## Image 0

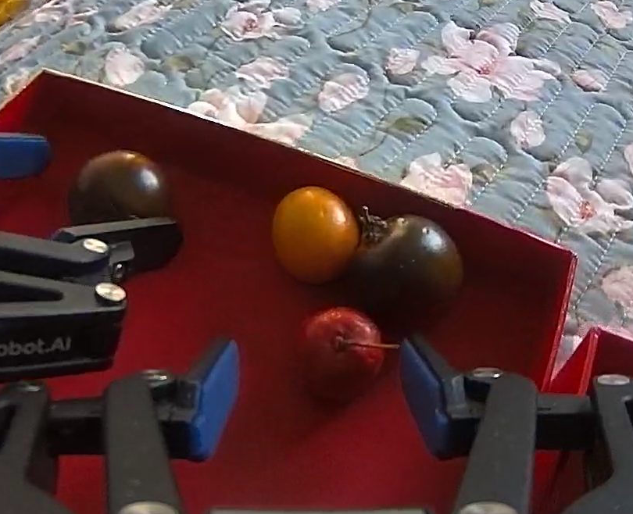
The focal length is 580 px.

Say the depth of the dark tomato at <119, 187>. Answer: approx. 19.8 cm
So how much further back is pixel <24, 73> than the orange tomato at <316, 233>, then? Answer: approx. 8.9 cm
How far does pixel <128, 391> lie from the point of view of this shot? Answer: approx. 8.9 cm
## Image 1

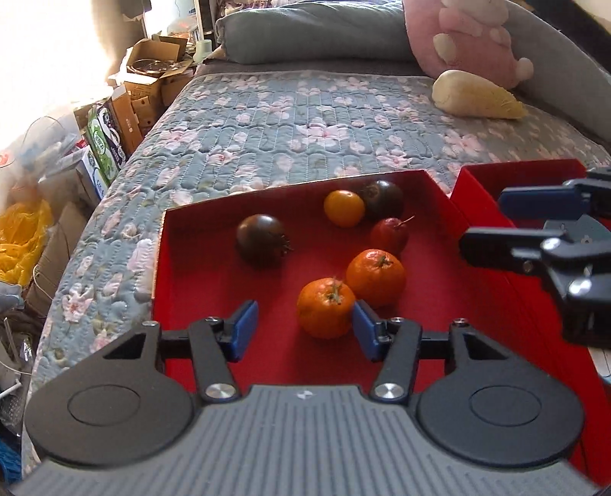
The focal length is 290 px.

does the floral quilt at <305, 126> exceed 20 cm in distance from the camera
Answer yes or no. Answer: yes
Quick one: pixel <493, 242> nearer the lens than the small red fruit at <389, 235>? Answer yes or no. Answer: yes
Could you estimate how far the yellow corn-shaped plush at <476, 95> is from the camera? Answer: approx. 36.7 cm
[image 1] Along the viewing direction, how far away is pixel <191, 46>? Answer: approx. 159.9 cm
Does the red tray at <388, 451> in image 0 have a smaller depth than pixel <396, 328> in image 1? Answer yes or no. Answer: no
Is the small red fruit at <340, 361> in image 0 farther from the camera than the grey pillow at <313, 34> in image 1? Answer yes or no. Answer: no
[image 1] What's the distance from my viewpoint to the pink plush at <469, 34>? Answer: approx. 41.1 cm
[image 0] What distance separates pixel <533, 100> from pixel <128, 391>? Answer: approx. 24.8 cm
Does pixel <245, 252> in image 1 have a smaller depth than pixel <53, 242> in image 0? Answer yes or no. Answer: no
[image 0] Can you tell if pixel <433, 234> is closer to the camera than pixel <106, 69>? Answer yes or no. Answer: yes
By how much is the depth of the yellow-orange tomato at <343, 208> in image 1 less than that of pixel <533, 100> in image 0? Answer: 4.2 cm
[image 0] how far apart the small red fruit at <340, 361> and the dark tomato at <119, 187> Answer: approx. 9.9 cm
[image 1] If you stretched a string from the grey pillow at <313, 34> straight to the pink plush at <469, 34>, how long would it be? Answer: approx. 35.2 cm
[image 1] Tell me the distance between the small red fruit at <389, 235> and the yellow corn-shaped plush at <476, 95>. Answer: approx. 36.1 cm
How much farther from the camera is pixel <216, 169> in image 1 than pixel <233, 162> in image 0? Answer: 7.6 cm
